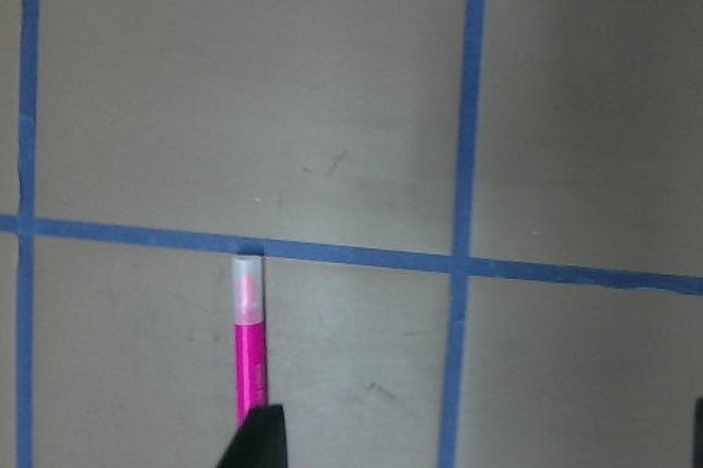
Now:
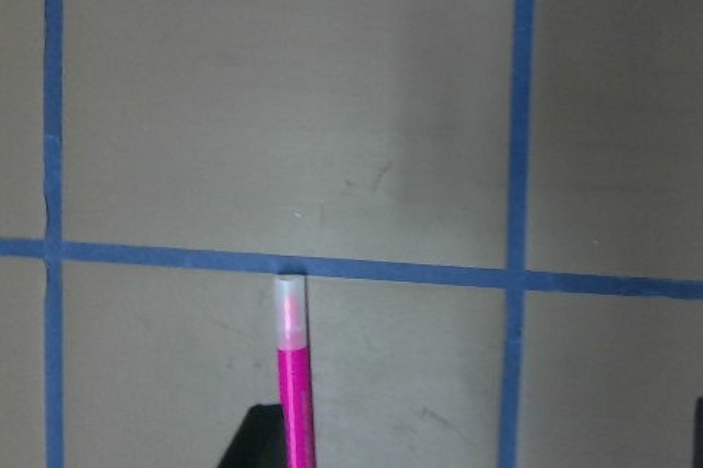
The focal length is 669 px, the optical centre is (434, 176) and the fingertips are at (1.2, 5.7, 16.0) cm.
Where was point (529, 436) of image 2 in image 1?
[469, 411]
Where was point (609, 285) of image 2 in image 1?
[548, 273]
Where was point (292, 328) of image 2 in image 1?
[249, 305]
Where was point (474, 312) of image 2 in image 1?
[420, 294]
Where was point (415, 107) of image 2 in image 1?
[370, 101]
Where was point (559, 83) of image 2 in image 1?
[507, 82]
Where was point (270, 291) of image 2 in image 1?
[229, 269]
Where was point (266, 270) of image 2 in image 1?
[226, 250]
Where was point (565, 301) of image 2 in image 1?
[506, 286]
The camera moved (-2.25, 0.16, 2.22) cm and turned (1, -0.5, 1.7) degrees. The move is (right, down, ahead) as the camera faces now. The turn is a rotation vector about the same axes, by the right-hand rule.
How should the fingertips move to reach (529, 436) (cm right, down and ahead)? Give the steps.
Same point in image 1: (469, 411)
Lens distortion: small
With the camera's turn undone = (469, 411) rotated by (-1, 0.5, -1.7) degrees = (482, 423)
Parallax in x = 482 - 529 = -47 px
Pixels from centre = 482 - 434 = 48 px
Depth = (focal length × move right - pixels from centre × move ahead) / parallax = (669 × (-2.25) - 48 × 2.22) / (-47) = (-1505.25 - 106.56) / (-47) = -1611.81 / (-47) = 34.3 cm
Right of the camera = (x - centre x) × depth / focal length = (529 - 434) × 34.3 / 669 = 4.9 cm
Down from the camera = (y - centre y) × depth / focal length = (436 - 176) × 34.3 / 669 = 13.3 cm
Offset = (right, down, depth) - fingertips = (4.9, 13.3, 34.3) - (1.2, 5.7, 16.0) = (3.7, 7.6, 18.3) cm
Between the fingers? no
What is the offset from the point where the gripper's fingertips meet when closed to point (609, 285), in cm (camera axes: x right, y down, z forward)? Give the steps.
Same point in image 1: (548, 273)
Lens distortion: small
With the camera's turn undone = (548, 273) rotated by (-1, 0.5, -1.7) degrees = (557, 282)
Parallax in x = 557 - 609 = -52 px
Pixels from centre = 557 - 434 = 123 px
Depth = (focal length × move right - pixels from centre × move ahead) / parallax = (669 × (-2.25) - 123 × 2.22) / (-52) = (-1505.25 - 273.06) / (-52) = -1778.31 / (-52) = 34.2 cm
Right of the camera = (x - centre x) × depth / focal length = (609 - 434) × 34.2 / 669 = 8.9 cm
Down from the camera = (y - centre y) × depth / focal length = (285 - 176) × 34.2 / 669 = 5.6 cm
Offset = (right, down, depth) - fingertips = (8.9, 5.6, 34.2) - (1.2, 5.7, 16.0) = (7.7, -0.1, 18.2) cm
Between the fingers? no
